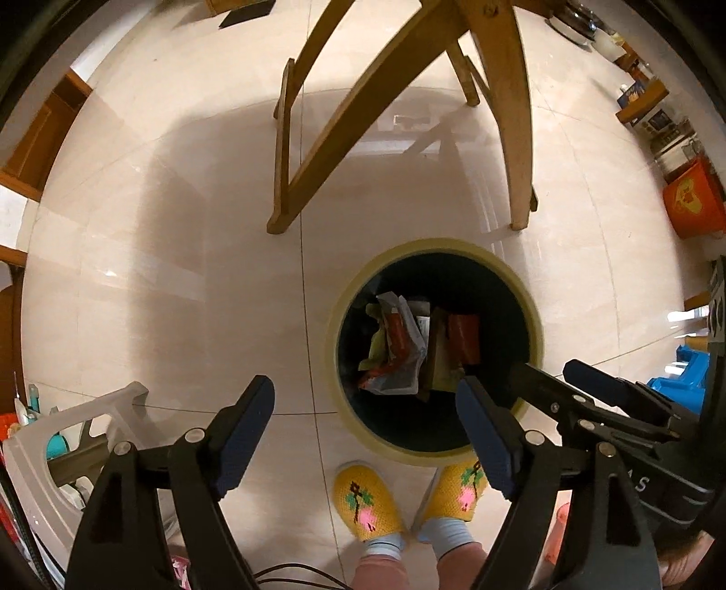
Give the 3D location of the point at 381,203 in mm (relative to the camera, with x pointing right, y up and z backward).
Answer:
(40, 207, -532)

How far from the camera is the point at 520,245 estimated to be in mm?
522

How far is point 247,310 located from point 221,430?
471 millimetres

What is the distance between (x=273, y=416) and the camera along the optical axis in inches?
19.45

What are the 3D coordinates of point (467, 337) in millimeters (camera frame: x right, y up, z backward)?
(154, -44, -386)

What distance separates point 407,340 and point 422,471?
0.31 meters

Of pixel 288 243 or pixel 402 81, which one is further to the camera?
pixel 288 243

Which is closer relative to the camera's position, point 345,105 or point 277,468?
point 345,105

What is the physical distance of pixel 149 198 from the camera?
21.38 inches

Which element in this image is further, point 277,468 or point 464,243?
point 277,468

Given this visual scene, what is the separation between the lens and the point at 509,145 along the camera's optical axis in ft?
0.78

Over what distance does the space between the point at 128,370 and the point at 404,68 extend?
78.1 cm

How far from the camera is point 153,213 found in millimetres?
538

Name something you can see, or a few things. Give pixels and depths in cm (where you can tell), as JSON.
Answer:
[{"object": "white plastic stool", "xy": [30, 460]}, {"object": "crumpled snack wrapper", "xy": [399, 350], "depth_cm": 37.0}, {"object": "red-brown cardboard box", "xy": [463, 336], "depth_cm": 38.6}, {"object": "orange bucket", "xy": [694, 204]}]

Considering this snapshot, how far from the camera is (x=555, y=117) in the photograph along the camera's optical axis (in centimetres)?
56.5

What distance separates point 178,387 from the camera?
1.630ft

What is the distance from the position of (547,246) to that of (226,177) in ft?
2.47

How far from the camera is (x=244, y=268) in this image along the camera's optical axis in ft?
1.71
